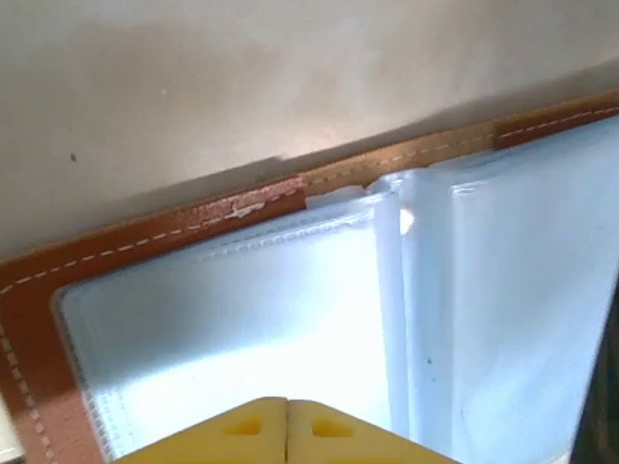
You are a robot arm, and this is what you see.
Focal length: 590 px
Q: Please tell me whether point x=5, y=42 or point x=406, y=362 is farther from the camera.
A: Point x=406, y=362.
Q: How far is point x=171, y=415 from point x=406, y=362? No need to be exact. Write numbers in words.
A: Two inches.
Q: Depth to point x=411, y=250, please. No need to be exact. Write numbers in words.
A: Five inches.
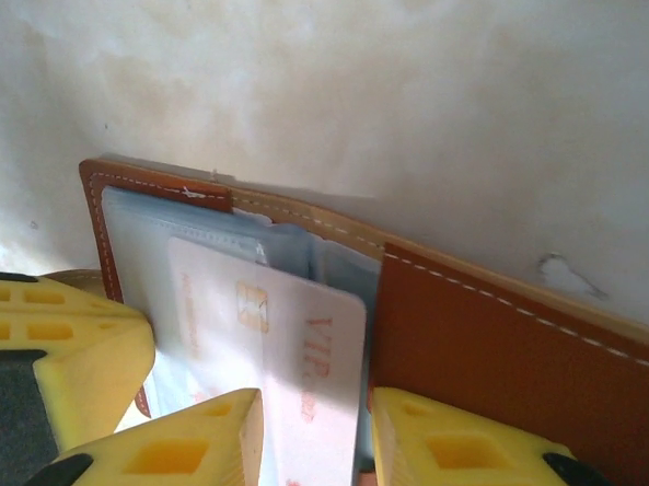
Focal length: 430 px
Q: Please tell me whether point x=611, y=335 or point x=325, y=119 is farther from the camera.
A: Point x=325, y=119.
Q: How far is point x=445, y=149 from the credit cards near x=294, y=328? No need to be exact. Write numbers in words.
A: Two inches.
Q: Depth to the card holder near x=490, y=340, please. No need to be exact. Write numbers in words.
A: Three inches.
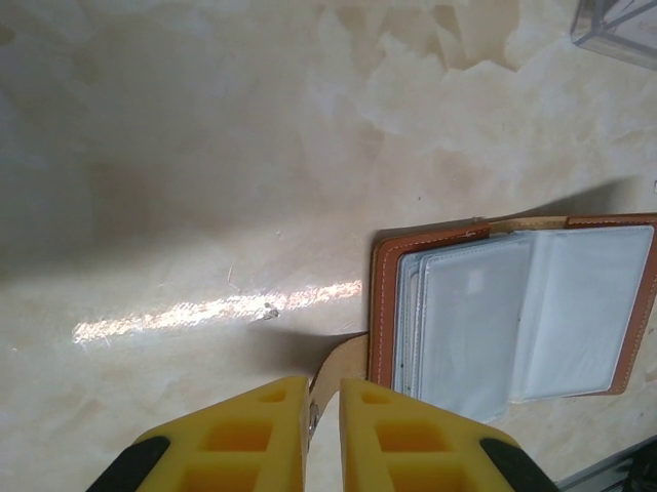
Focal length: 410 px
Q: Please tell me whether point x=526, y=333 or the open holder near x=382, y=297 is farther from the camera.
A: Point x=526, y=333.
Q: How far is point x=649, y=207 from the open holder near x=382, y=297? No need to be exact. Write numbers in words.
A: Seven inches.
Q: Depth to point x=170, y=107, please. No need to be exact. Write numbers in words.
A: Four inches.
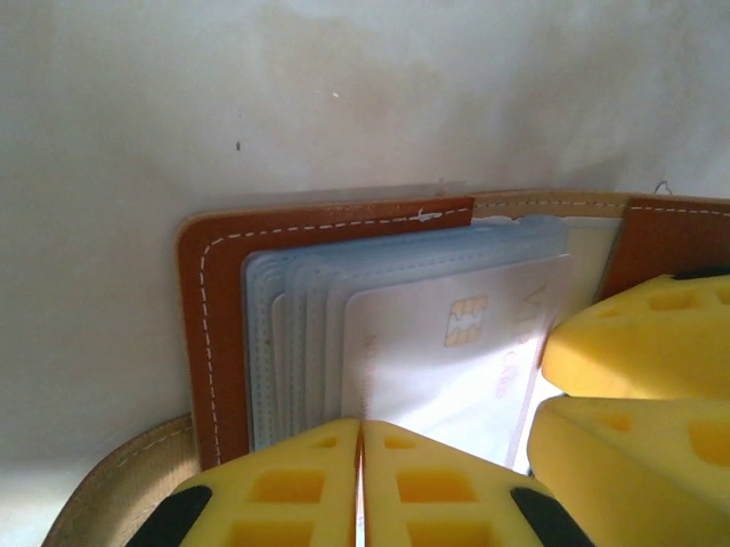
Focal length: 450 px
Q: Please tell me whether point x=32, y=327 or the pale credit card near x=456, y=342 is farther from the camera.
A: The pale credit card near x=456, y=342.
Q: How far is point x=494, y=121 from point x=577, y=29? No need to be exact. Write numbers in words.
A: One inch.
Q: Depth to point x=365, y=445, please. No need to be exact. Write numbers in words.
A: Three inches.
